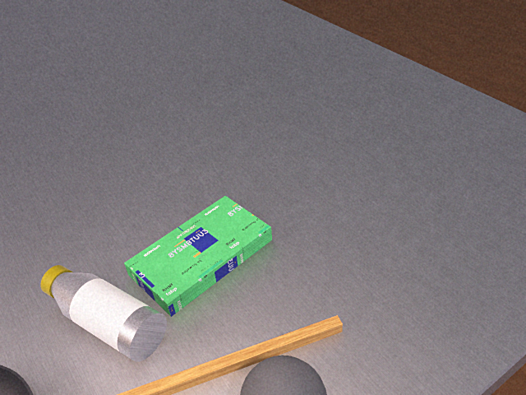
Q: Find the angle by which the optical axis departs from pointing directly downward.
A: Roughly 48°
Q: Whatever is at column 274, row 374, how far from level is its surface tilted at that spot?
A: Roughly 10°
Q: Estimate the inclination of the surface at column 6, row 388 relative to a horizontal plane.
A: Roughly 48°
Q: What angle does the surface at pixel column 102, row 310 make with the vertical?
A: Roughly 66°
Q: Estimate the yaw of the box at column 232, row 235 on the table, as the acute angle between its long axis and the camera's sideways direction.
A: Roughly 44°
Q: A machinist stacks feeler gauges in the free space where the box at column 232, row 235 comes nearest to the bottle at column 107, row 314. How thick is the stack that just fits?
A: Roughly 13 millimeters
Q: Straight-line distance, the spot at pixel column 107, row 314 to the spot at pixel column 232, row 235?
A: Roughly 151 millimeters
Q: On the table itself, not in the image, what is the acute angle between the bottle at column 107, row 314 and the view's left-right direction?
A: Roughly 34°
